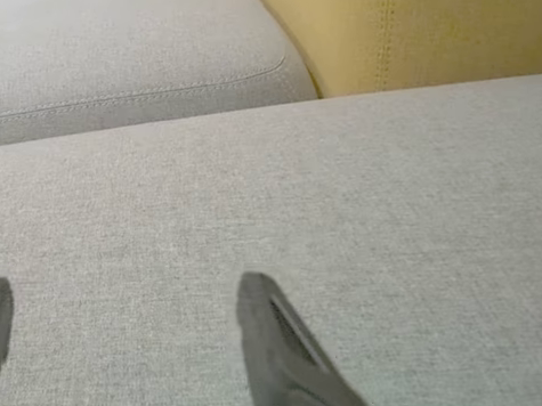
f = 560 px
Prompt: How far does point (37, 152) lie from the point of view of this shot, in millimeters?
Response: The camera is 365 mm from point (37, 152).

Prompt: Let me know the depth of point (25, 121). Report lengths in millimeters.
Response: It's 542 mm away.

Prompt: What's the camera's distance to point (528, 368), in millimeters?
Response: Its depth is about 199 mm.

